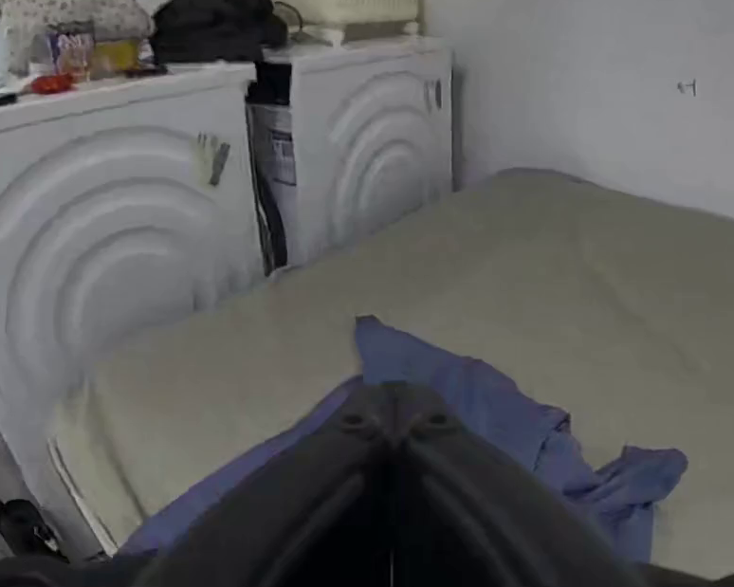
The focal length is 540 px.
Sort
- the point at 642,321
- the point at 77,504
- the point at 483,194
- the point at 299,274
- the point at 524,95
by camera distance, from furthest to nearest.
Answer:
the point at 524,95
the point at 483,194
the point at 299,274
the point at 642,321
the point at 77,504

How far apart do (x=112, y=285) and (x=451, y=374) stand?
0.52 metres

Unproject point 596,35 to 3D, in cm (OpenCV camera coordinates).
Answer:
(55.6, -60.2, 110.8)

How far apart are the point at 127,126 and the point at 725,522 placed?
2.849ft

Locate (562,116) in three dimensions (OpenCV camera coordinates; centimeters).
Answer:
(50.3, -43.9, 125.8)

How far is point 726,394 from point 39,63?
3.551 ft

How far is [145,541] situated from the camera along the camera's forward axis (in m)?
0.47

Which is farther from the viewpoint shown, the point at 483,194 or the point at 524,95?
the point at 524,95

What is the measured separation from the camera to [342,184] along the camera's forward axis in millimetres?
1095

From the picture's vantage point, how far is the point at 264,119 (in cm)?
97.3

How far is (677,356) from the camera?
24.02 inches

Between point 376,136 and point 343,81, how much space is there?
160 millimetres

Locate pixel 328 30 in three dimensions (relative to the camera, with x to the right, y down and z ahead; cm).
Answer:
(-9.6, -60.0, 113.5)

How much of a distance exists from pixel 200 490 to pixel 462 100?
1.27 m

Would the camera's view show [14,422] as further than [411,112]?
No

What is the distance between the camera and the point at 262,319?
2.527 ft

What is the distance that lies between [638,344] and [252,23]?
92.8 centimetres

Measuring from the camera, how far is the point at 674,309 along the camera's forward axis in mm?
701

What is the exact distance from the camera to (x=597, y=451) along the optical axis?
1.656ft

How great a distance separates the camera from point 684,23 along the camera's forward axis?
95.2 cm

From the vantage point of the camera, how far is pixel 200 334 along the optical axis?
740 millimetres

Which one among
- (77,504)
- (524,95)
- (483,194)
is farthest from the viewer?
(524,95)

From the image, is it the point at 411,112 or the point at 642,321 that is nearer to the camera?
the point at 642,321
